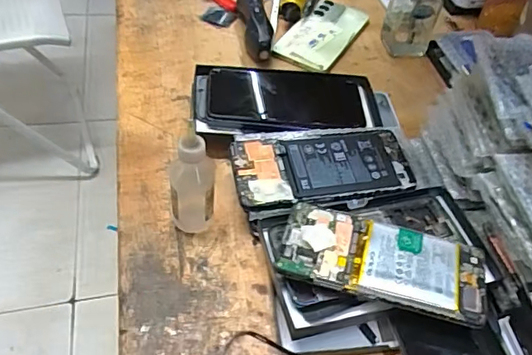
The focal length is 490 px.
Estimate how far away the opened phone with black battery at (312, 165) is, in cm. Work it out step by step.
Edge pixels: (233, 176), (404, 153)
Actual size ≈ 15.9 cm
Apparent size = √((404 - 233)² + (176 - 153)²) = 173 px
Distance from the camera = focal length × actual size / apparent size = 490 × 15.9 / 173 = 45.0 cm
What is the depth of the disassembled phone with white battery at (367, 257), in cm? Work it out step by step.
Edge pixels: (281, 237), (486, 292)
Actual size ≈ 16.0 cm
Apparent size = √((486 - 281)² + (292 - 237)²) = 212 px
Distance from the camera = focal length × actual size / apparent size = 490 × 16.0 / 212 = 37.0 cm
